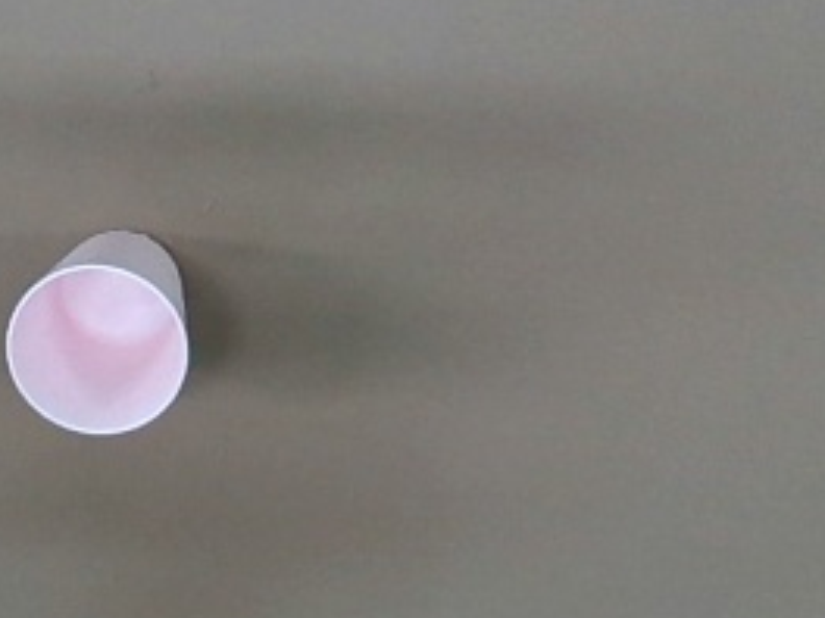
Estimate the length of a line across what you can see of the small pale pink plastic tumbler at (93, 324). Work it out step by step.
Physical span ≈ 8.1 cm
Endpoints: (45, 276), (171, 402)
Span in pixels = √((171 − 45)² + (402 − 276)²) = 178 px
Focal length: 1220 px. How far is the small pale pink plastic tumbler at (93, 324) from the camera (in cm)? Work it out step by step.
Depth = focal length × physical span / span in pixels = 1220 × 8.1 / 178 = 55.5 cm
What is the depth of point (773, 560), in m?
0.632
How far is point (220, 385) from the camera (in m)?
0.599
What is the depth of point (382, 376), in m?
0.598
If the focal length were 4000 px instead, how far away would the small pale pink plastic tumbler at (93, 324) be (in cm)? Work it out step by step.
Depth = focal length × physical span / span in pixels = 4000 × 8.1 / 178 = 182.0 cm
